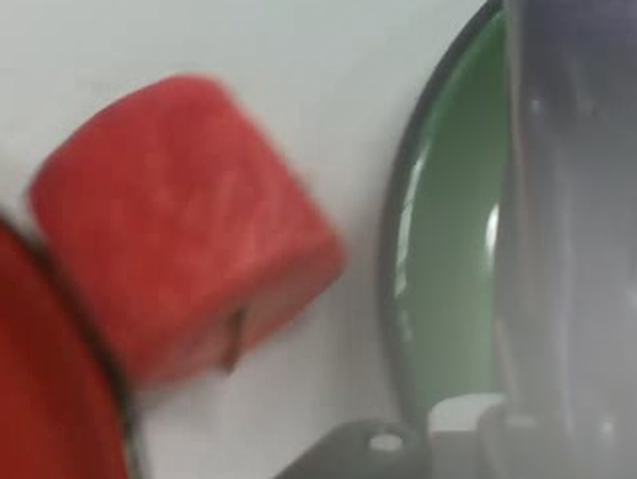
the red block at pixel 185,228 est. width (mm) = 58
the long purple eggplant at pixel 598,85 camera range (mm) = 157
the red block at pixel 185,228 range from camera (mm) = 278
